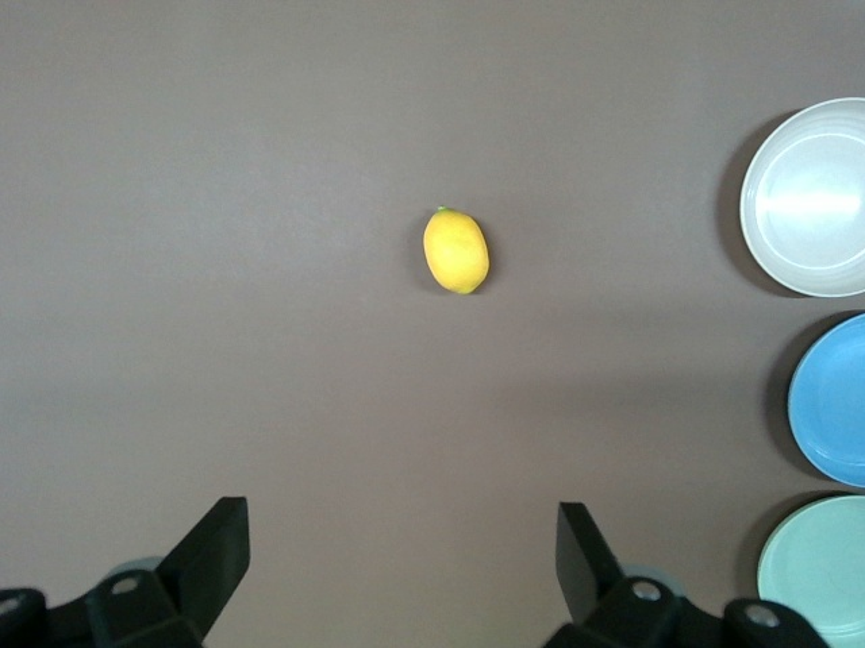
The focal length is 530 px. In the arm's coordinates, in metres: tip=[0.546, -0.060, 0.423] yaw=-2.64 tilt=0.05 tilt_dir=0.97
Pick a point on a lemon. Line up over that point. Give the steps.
Lemon: pixel (454, 246)
Where the gripper would land: (444, 343)
Offset right in the picture ≈ 0.014 m
Offset up in the picture ≈ 0.105 m
Picture right, in the arm's axes = (cos(yaw), sin(yaw)) = (cos(-2.64), sin(-2.64)) = (-0.877, -0.481)
Picture up, in the arm's axes = (-sin(yaw), cos(yaw)) = (0.481, -0.877)
Move = offset right × picture right + offset up × picture up = 0.014 × (-0.877, -0.481) + 0.105 × (0.481, -0.877) = (0.038, -0.099) m
Target = tip + move = (0.546, -0.060) + (0.038, -0.099) = (0.584, -0.159) m
Distance to move = √(0.038² + (-0.099)²) = 0.106 m
Lined up before the move (within 0.02 m)? 0.106 ≥ 0.02, so no
